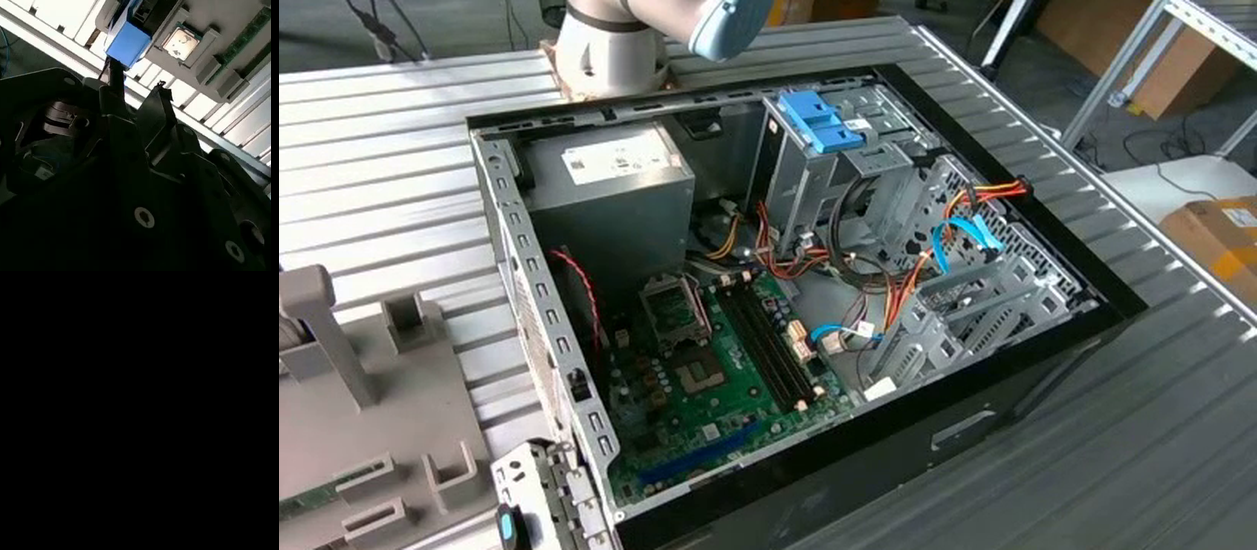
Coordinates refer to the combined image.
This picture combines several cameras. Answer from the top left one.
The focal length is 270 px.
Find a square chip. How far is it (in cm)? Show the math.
Position in the image: (181, 45)
Edge pixels: (170, 55), (190, 33)
Size in the image = sqrt((190 - 170)^2 + (55 - 33)^2) = 30 px
True size ≈ 3.4 cm
Depth = focal length * true size / size in the image = 270 * 3.4 / 30 = 30.6 cm
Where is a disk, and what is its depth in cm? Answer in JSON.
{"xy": [128, 46], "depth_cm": 18.0}
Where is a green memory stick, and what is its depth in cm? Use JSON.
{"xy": [256, 26], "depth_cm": 29.6}
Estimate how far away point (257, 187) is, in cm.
10.7
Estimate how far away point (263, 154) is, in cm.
42.3
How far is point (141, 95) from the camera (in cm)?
38.0
